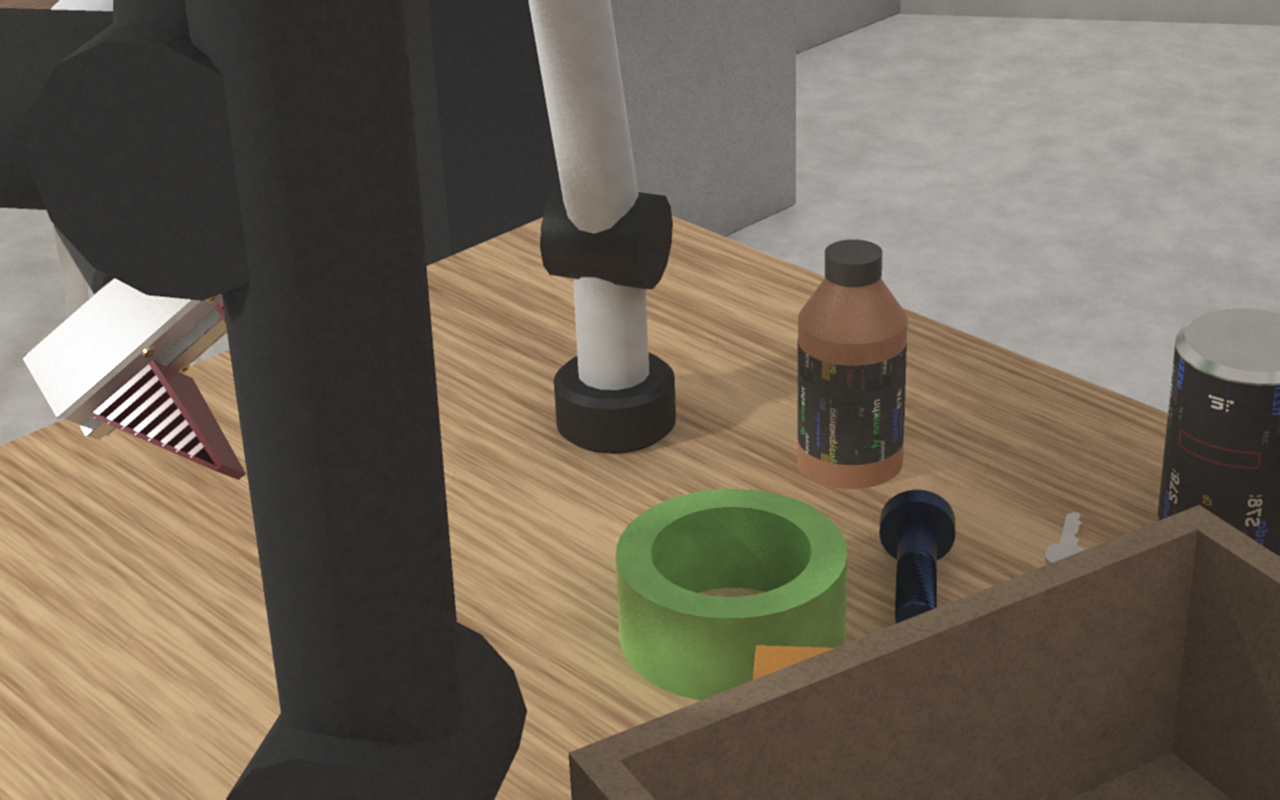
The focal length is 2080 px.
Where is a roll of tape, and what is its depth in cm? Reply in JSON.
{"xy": [720, 556], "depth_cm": 103.0}
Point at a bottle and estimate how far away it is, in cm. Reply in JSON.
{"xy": [851, 372], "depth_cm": 108.0}
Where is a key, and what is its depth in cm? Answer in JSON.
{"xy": [1066, 540], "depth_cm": 106.1}
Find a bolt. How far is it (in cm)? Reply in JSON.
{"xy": [916, 547], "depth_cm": 101.3}
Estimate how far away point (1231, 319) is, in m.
1.033
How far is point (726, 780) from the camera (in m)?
0.774
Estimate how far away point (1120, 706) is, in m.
0.879
